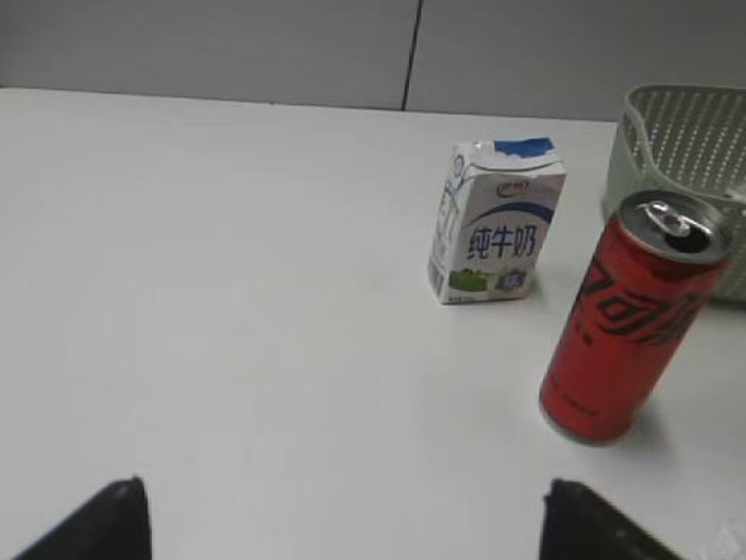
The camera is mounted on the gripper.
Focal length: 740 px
When the basket at pixel (719, 179) is moved over to the can at pixel (626, 324), does it end up farther from the camera or closer to it?
Answer:
closer
To reach the carton at pixel (498, 223), does the basket at pixel (719, 179) need to go left or right, judging by the image?
Answer:
left
Picture-wise, does getting the basket at pixel (719, 179) to the can at pixel (626, 324) require moving it down or up?
Answer:
down
Compared to the carton at pixel (498, 223), does the can at pixel (626, 324) lie to the left or the right in this wrist-camera image?
Answer:
right
The gripper's maximum opening is 16 centimeters. Is the carton at pixel (498, 223) too wide to go between the fingers? True or false?
Answer:
False.
I need the image direction: is the carton at pixel (498, 223) up or down from the can at pixel (626, 324) in this shot?
Answer:
up
